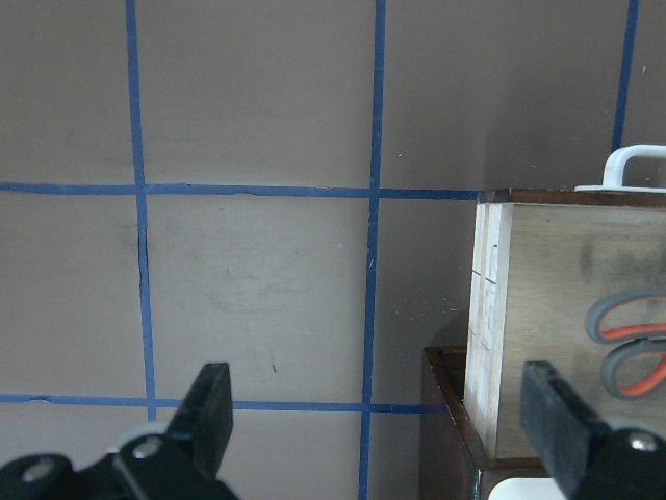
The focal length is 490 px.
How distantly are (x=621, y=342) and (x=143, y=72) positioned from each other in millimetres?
488

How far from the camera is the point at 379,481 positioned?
54.8 centimetres

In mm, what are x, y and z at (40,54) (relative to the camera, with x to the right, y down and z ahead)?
(-293, -189, 471)

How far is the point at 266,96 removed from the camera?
18.77 inches

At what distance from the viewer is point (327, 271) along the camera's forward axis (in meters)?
0.506

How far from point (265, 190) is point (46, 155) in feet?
0.731

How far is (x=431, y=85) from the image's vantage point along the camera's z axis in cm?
47.5

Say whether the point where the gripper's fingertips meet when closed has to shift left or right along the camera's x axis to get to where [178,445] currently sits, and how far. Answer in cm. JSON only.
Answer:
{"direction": "left", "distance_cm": 4.7}

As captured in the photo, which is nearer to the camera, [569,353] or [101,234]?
[569,353]

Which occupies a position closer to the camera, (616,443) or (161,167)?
(616,443)

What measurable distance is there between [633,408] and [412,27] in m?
0.389

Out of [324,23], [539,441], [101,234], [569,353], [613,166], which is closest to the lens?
[539,441]

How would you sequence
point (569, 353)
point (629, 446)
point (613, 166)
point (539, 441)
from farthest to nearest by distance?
point (613, 166) → point (569, 353) → point (539, 441) → point (629, 446)

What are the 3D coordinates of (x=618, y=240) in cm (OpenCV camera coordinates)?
(20.1, -0.6, 35.2)

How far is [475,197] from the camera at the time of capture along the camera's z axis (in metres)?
0.492

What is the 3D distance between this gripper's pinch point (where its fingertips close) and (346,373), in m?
0.378

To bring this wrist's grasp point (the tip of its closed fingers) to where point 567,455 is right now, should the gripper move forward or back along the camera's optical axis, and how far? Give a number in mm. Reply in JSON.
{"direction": "back", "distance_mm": 47}

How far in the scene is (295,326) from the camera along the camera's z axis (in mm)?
517

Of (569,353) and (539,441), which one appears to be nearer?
(539,441)

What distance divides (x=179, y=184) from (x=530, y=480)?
39.9 cm

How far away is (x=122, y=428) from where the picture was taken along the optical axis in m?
0.539

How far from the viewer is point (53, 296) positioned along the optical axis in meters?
0.512

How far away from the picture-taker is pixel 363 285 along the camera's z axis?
1.669 ft

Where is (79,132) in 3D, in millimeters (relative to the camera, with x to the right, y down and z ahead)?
(-261, -116, 483)

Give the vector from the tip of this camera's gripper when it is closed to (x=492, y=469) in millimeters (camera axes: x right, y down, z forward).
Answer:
(88, 107, 161)

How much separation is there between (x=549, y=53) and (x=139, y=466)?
19.80 inches

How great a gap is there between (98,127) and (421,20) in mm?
334
